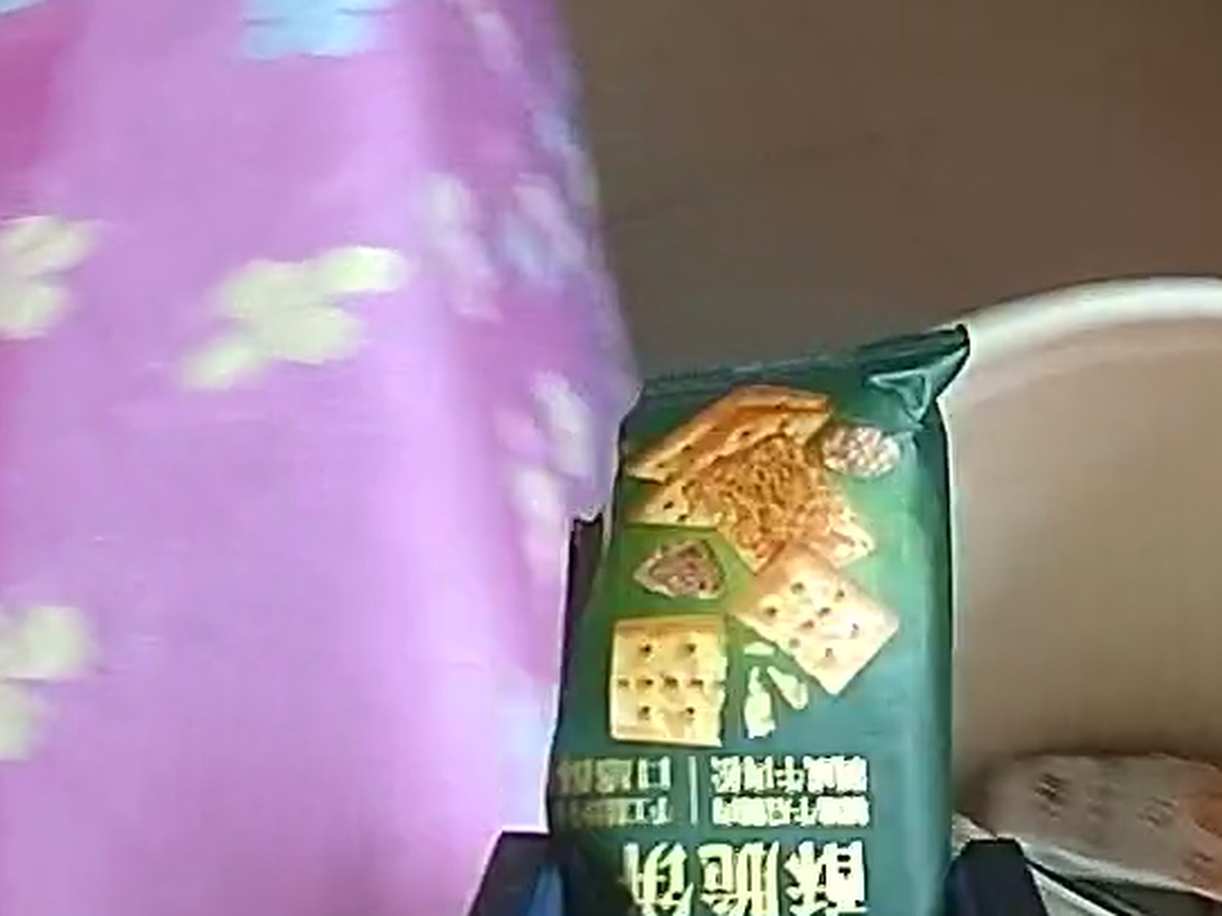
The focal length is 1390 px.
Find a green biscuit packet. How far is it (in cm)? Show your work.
Position in the image: (761, 683)
Endpoints: (552, 774), (948, 776)
Size in the image = √((948 - 552)² + (776 - 774)²) = 396 px
Physical size ≈ 3.4 cm
Distance = focal length · physical size / size in the image = 1390 · 3.4 / 396 = 11.9 cm
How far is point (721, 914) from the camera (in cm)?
10.9
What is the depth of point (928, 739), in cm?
11.9
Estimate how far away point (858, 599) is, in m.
0.12
